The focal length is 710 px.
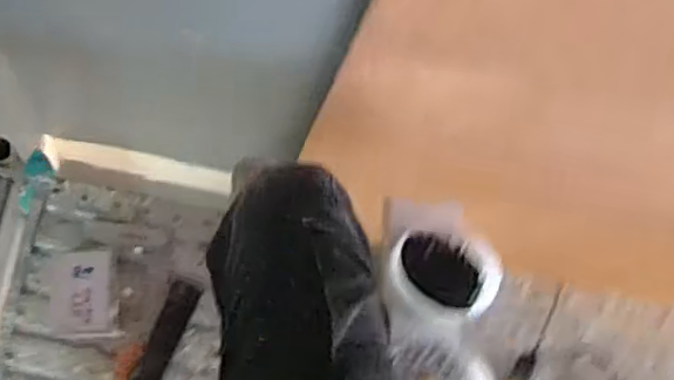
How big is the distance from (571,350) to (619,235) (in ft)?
0.998

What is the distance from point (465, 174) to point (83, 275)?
69.8 centimetres

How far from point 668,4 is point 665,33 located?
0.197ft

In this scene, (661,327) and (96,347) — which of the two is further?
(661,327)

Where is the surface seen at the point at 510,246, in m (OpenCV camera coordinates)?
(0.313, 0.109, 1.431)

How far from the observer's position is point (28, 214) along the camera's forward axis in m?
1.151

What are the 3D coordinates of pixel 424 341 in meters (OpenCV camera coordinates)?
(0.127, 0.233, 1.133)

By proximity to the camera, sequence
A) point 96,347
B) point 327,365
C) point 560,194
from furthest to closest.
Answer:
point 560,194
point 96,347
point 327,365

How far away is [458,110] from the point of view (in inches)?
47.24

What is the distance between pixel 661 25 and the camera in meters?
0.942

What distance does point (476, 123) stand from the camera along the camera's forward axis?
1.231 meters

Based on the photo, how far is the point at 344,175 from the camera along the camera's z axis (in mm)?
1384

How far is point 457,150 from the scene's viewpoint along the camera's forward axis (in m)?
1.309

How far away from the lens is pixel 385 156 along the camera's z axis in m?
1.356

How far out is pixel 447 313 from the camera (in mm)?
1167

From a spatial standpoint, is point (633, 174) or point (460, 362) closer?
point (460, 362)

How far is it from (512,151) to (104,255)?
2.294 feet

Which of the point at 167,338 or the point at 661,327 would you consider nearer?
the point at 167,338

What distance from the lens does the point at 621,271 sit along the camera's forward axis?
4.859ft

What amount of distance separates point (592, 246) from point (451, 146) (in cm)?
36.2

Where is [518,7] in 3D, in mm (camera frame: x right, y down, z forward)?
(211, -219, 930)

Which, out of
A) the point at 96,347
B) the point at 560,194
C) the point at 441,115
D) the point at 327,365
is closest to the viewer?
the point at 327,365

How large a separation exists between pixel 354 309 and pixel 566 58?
55.3cm
